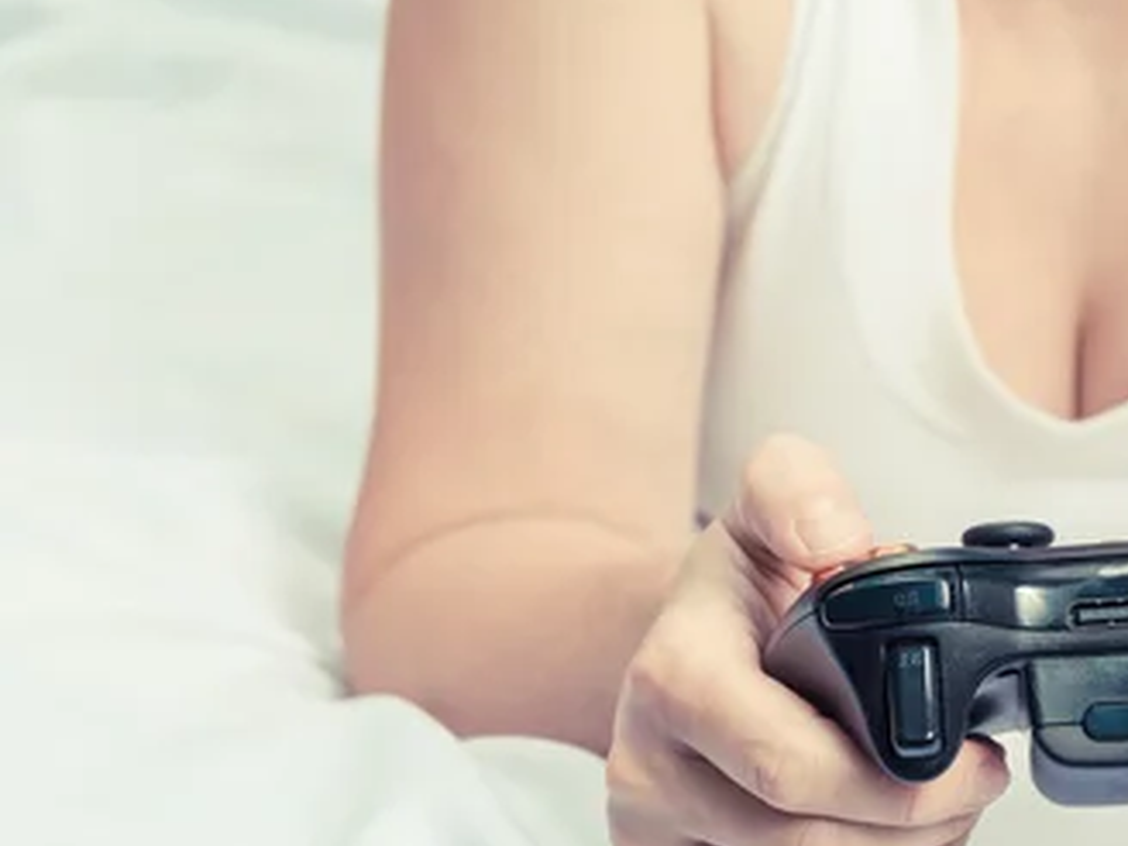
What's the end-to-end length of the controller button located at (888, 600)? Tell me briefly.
2.9 cm end to end.
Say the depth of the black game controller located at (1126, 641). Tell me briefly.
83.2 cm or so.
